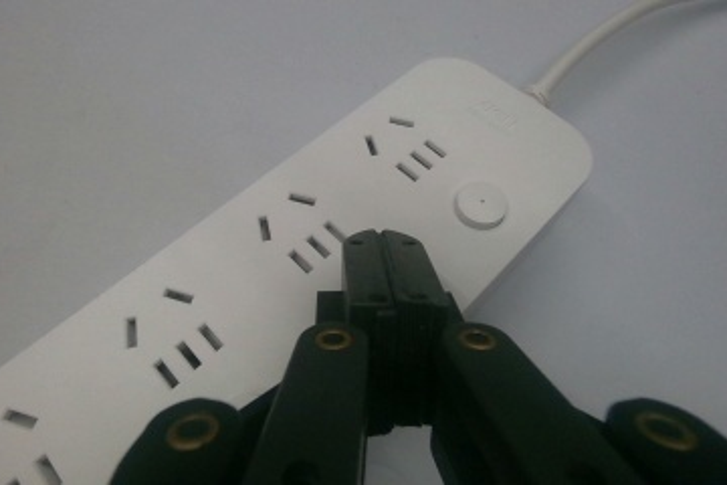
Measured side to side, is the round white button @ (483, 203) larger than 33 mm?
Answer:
no
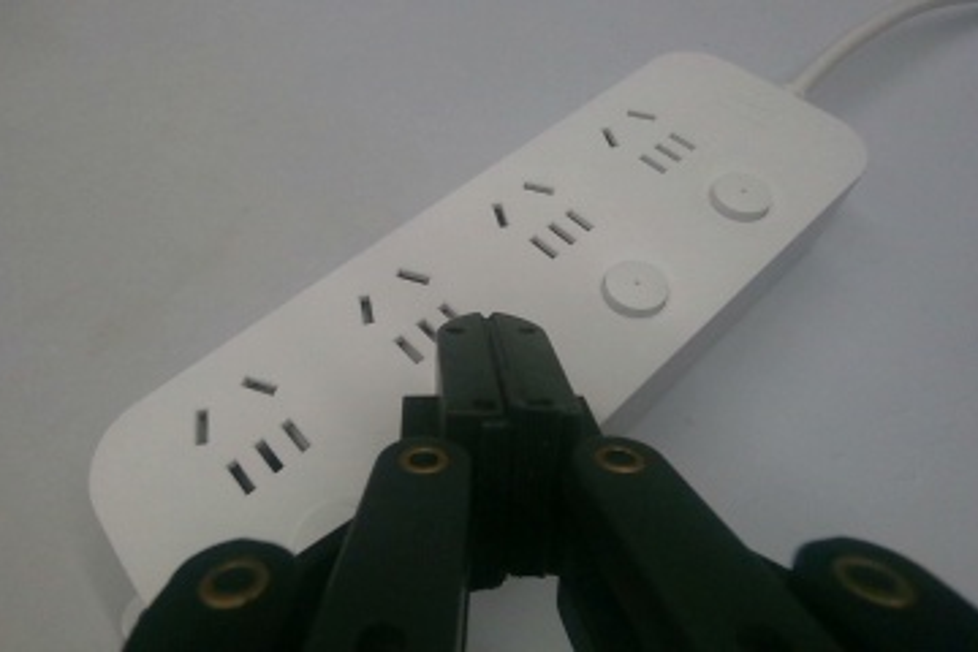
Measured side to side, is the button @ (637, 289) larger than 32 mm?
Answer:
no
